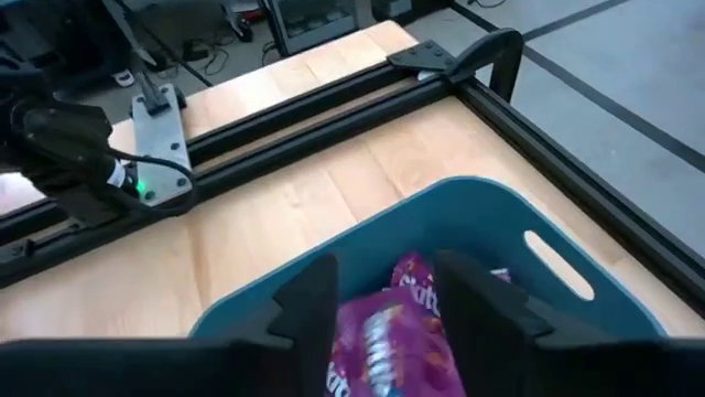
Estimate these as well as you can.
The distance separating the purple packet @ x=400, y=364 from the fingertips is 114 millimeters.
